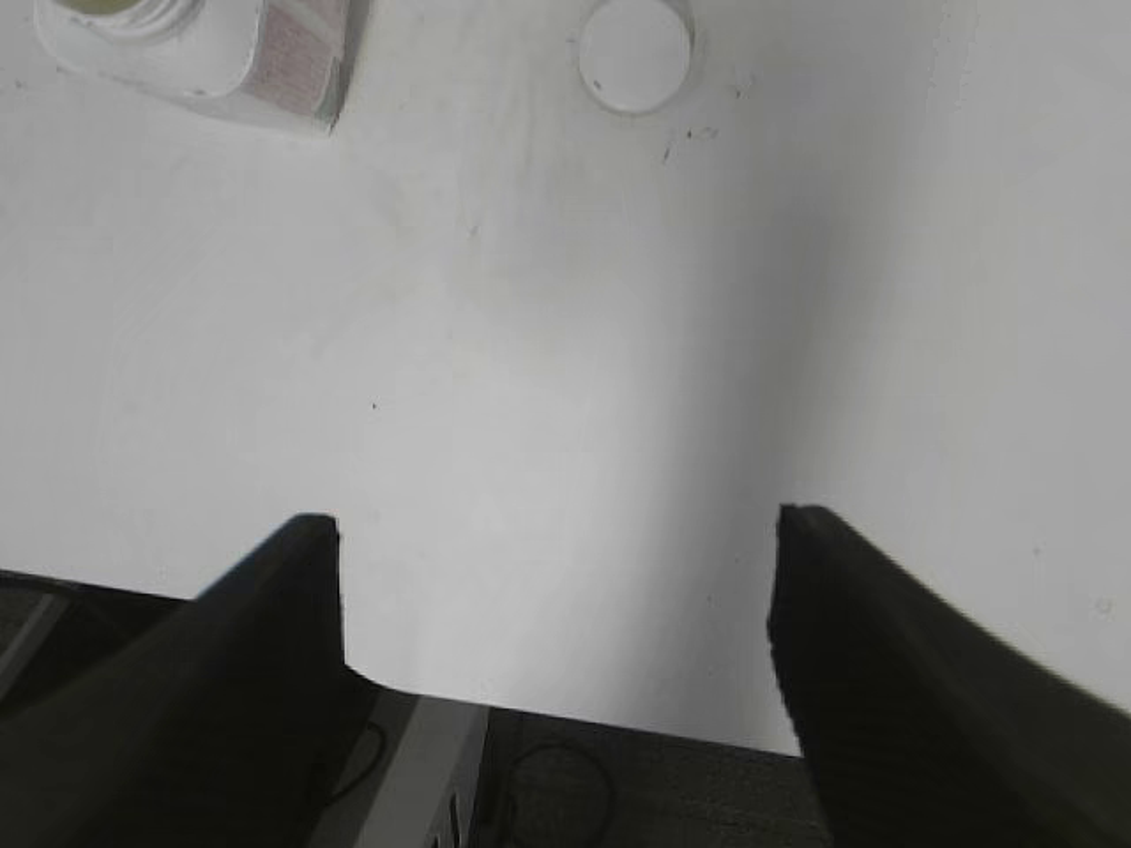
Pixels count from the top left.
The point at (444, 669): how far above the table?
It's 0 cm up.
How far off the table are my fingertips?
The tips are 21 cm up.
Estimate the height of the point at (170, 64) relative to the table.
Its height is 10 cm.
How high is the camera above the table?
It's 32 cm up.
